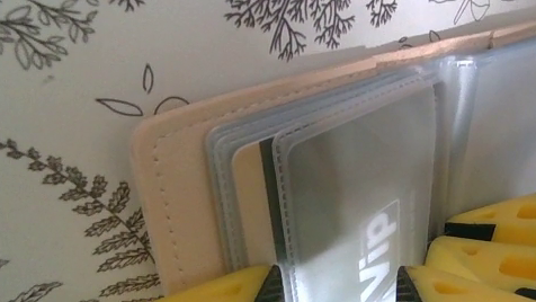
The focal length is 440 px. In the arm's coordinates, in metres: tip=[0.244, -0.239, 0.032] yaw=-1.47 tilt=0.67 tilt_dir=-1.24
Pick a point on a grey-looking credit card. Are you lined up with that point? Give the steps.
Grey-looking credit card: pixel (360, 225)
Going straight down, the gripper lands at: (313, 265)
Gap right in the image ~ 0.016 m
Gap up in the image ~ 0.004 m
Image right, in the arm's axes = (cos(yaw), sin(yaw)) = (cos(-1.47), sin(-1.47)) = (0.101, -0.995)
Image up, in the arm's axes = (-sin(yaw), cos(yaw)) = (0.995, 0.101)
Move = gap right * image right + gap up * image up = 0.016 * (0.101, -0.995) + 0.004 * (0.995, 0.101) = (0.006, -0.016) m
New position = tip + move = (0.244, -0.239) + (0.006, -0.016) = (0.250, -0.255) m
Length of the move = sqrt(0.006**2 + (-0.016)**2) = 0.017 m
Lined up (within 0.02 m)? 0.017 < 0.02, so yes
